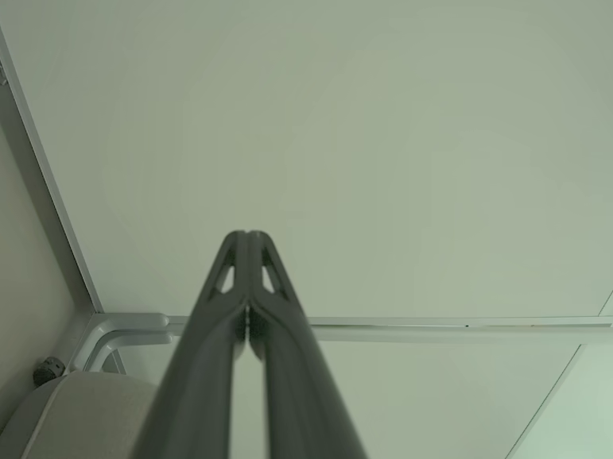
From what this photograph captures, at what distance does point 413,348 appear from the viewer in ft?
3.166

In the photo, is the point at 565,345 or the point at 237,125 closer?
the point at 237,125

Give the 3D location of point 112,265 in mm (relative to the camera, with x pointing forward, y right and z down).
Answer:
(793, -421, 80)

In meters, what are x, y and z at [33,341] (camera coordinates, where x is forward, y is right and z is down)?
(0.715, -0.559, 0.236)

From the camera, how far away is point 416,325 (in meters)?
0.946

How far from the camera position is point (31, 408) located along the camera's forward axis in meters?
0.598

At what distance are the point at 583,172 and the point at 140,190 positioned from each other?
76.3cm

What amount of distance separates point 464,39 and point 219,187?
1.449 ft

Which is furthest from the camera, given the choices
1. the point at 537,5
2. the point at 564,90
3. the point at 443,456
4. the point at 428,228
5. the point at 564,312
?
the point at 443,456

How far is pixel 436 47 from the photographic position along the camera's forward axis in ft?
1.897

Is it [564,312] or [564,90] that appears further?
[564,312]

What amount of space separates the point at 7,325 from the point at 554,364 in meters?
1.207

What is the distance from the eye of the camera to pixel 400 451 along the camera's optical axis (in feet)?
4.151

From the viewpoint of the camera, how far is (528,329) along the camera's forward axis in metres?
0.941

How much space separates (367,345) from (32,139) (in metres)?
0.836

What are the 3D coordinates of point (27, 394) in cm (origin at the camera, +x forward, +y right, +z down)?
(69.1, -55.5, 33.6)

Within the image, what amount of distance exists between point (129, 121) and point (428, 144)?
49.9cm

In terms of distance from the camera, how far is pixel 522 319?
94.1 centimetres

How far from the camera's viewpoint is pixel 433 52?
0.582 m

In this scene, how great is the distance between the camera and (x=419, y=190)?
2.362 ft

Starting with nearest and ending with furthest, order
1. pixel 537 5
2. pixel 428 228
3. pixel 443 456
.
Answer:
pixel 537 5
pixel 428 228
pixel 443 456

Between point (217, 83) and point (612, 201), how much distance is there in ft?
2.302
